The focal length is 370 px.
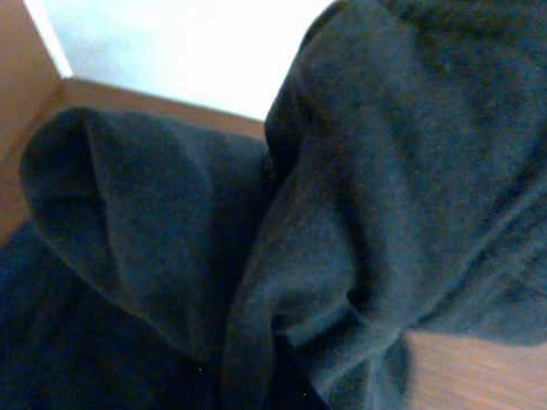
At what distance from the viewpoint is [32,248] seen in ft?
1.06

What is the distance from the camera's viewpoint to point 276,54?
34.3cm

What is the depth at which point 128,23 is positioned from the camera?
1.138 ft

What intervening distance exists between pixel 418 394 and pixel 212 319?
263 millimetres

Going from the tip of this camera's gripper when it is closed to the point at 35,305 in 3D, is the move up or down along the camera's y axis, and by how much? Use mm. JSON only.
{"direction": "down", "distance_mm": 52}

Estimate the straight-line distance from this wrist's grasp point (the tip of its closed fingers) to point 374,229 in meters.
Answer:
0.04

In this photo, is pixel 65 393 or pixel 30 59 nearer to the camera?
pixel 65 393

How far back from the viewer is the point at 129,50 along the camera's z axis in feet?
1.24

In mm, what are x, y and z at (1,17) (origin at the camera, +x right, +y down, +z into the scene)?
(-268, -185, 341)

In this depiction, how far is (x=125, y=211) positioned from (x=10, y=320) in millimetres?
269

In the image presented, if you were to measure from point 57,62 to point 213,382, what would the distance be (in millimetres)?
476

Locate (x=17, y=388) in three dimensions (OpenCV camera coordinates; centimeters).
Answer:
(-19.5, 14.1, 26.4)

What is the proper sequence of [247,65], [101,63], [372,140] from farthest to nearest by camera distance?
[101,63] → [247,65] → [372,140]

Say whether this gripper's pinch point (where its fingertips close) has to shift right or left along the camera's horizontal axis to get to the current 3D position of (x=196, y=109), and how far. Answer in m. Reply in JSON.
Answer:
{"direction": "left", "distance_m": 0.081}

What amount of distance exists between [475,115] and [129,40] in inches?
14.23

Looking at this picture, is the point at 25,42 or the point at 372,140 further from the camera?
the point at 25,42

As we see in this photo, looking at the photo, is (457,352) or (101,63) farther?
(101,63)

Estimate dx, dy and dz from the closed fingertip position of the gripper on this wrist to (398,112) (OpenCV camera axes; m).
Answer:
(0.041, -0.058, 0.005)

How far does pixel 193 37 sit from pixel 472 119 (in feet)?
1.01

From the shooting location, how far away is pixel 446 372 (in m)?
0.31

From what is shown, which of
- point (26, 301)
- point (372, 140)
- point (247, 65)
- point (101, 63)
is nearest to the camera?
point (372, 140)

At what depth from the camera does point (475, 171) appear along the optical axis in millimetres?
102

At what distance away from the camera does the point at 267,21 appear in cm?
31.7

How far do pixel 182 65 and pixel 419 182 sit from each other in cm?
34.0

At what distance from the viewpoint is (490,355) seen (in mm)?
322

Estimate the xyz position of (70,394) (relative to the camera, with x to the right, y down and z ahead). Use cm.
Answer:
(-15.2, 14.2, 26.2)

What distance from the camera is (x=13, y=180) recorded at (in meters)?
0.36
